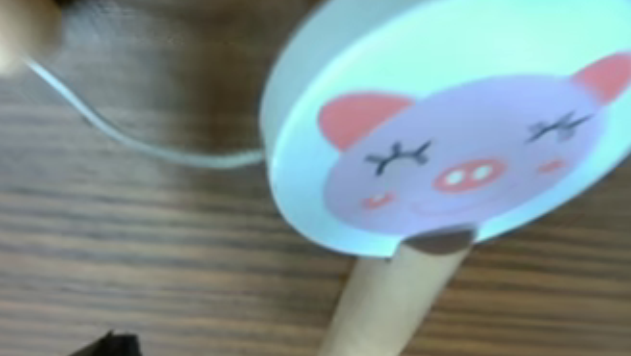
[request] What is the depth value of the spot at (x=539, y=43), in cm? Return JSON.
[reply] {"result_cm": 5.8}
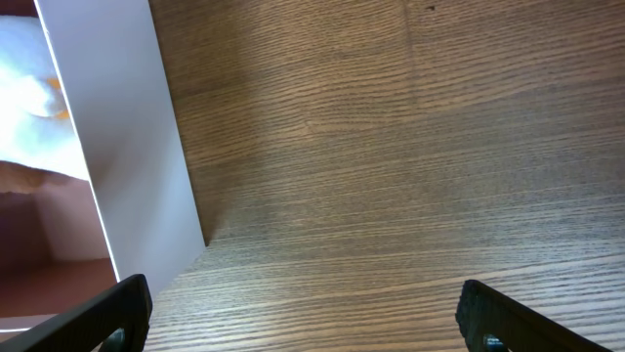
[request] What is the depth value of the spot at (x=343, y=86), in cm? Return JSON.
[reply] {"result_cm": 21.4}
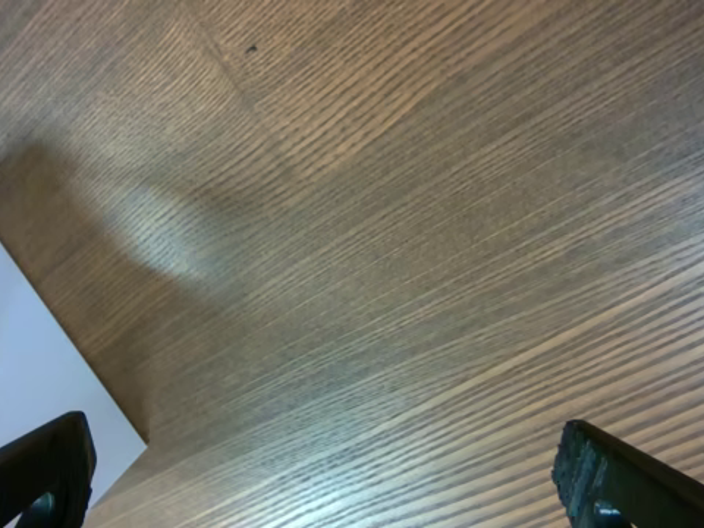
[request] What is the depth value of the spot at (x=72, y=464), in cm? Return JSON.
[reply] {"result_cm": 8.3}
